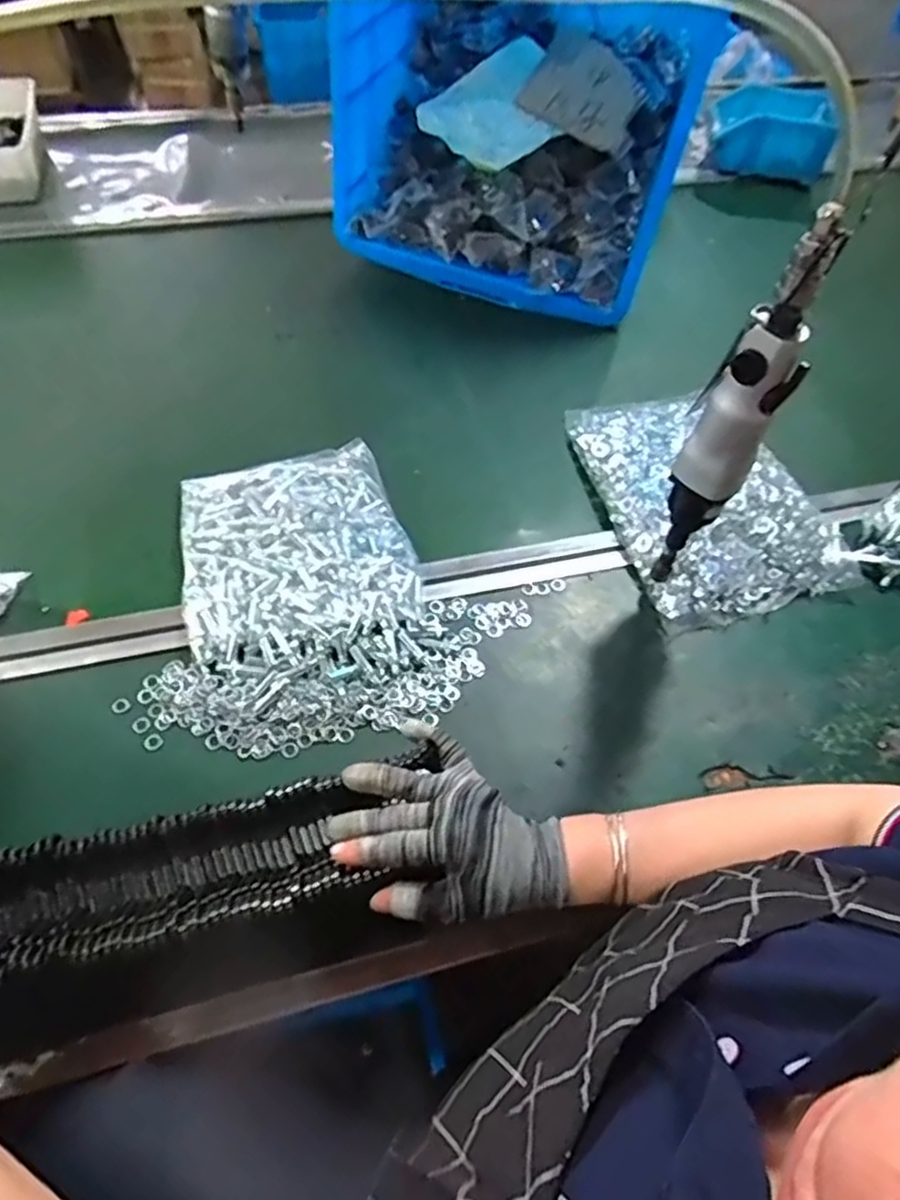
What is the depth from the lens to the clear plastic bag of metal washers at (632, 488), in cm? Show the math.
Opposite edges: (565, 415), (861, 580)
Physical size across the view ≈ 33.6 cm
Size in pixels = √((861 - 565)² + (580 - 415)²) = 339 px
Focal length ≈ 710 px
Depth = focal length × physical size / size in pixels = 710 × 33.6 / 339 = 70.4 cm
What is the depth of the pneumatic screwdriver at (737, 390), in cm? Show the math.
Opposite edges: (848, 231), (650, 571)
Physical size across the view ≈ 28.3 cm
Size in pixels = √((848 - 650)² + (571 - 231)²) = 393 px
Depth = focal length × physical size / size in pixels = 710 × 28.3 / 393 = 51.1 cm
